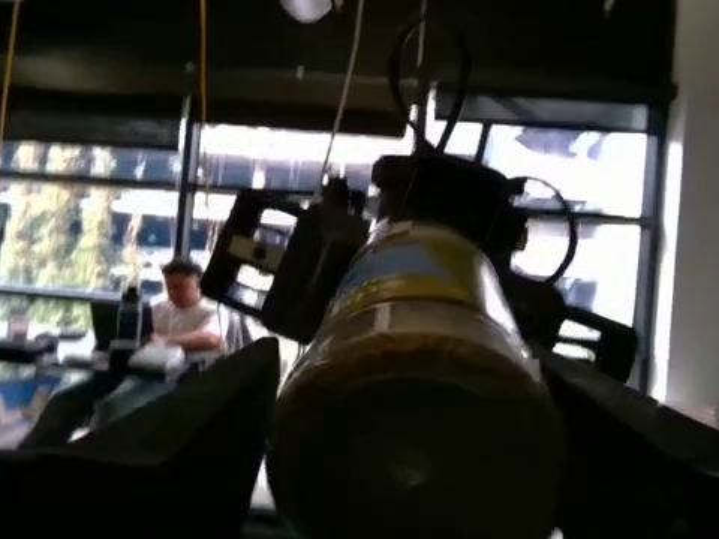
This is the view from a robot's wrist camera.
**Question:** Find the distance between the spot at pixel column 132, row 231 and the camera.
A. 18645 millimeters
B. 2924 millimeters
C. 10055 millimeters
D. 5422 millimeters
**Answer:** B

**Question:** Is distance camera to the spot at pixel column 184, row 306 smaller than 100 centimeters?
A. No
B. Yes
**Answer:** A

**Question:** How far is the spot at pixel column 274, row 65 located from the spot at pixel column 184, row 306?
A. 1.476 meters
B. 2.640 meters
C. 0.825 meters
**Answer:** A

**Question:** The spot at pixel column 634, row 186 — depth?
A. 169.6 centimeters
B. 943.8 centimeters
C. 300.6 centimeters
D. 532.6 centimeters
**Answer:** C

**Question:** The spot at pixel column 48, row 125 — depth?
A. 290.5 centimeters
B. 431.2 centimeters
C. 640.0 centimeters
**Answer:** A

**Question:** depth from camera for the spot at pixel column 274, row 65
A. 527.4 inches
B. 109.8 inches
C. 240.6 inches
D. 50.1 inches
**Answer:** B

